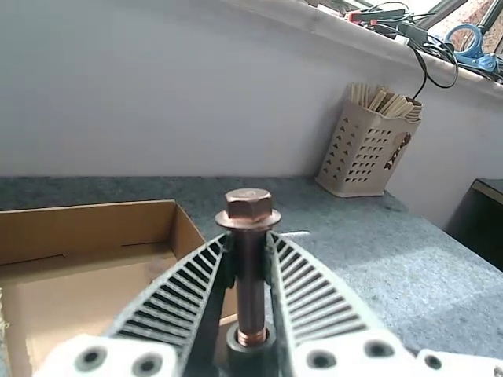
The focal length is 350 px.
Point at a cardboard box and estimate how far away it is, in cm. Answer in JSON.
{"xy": [75, 263], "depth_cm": 31.3}
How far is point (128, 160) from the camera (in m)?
0.462
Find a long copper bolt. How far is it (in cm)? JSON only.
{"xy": [250, 216], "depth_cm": 11.6}
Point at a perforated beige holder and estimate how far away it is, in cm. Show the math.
Pixel: (367, 147)
Opposite edges: (349, 196), (381, 115)
Span in the image = √((381 - 349)² + (196 - 115)²) = 87 px
Real span ≈ 15.4 cm
Depth = focal length · real span / span in the image = 350 · 15.4 / 87 = 62.0 cm
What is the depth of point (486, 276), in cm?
53.7
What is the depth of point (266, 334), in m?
0.125
